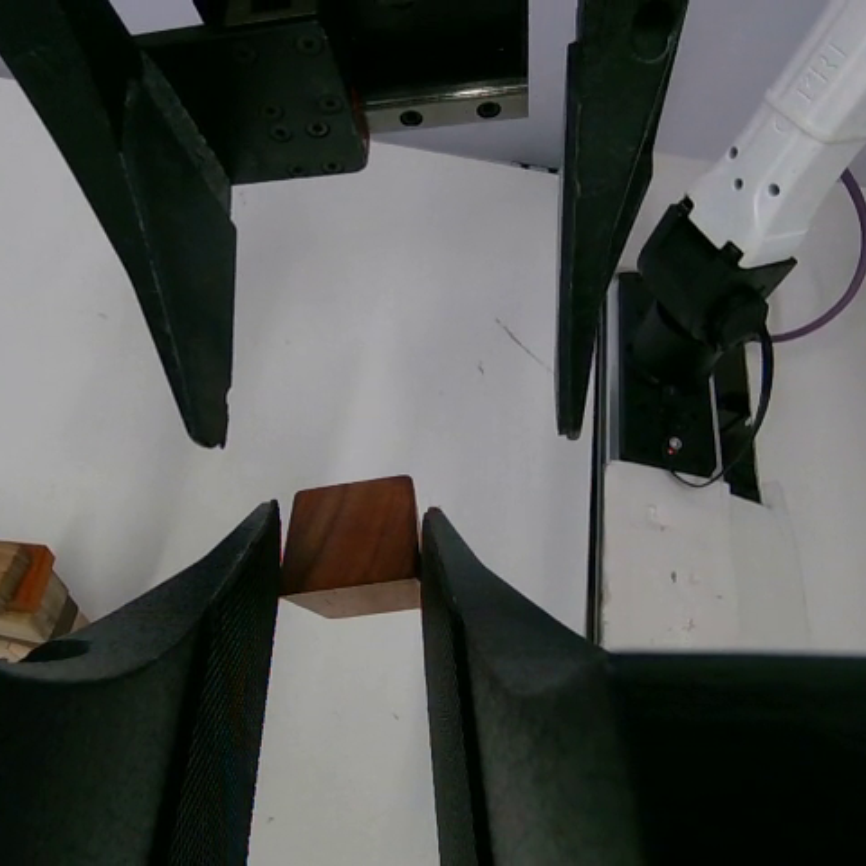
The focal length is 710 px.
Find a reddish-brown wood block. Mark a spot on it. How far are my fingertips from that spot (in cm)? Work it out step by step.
Where the fingertips would meet: at (349, 521), depth ≈ 14.9 cm
Reddish-brown wood block: at (350, 549), depth ≈ 14.9 cm
Forward = object depth − fingertip depth = 14.9 − 14.9 = 0.0 cm
Right of the fingertips ≈ 0.0 cm
Down from the fingertips ≈ 0.6 cm
Distance = √(forward² + right² + down²) = √(0.0² + 0.0² + 0.6²) = 0.6 cm
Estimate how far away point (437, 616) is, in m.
0.110
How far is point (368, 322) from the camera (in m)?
0.587
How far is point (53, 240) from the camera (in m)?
0.610
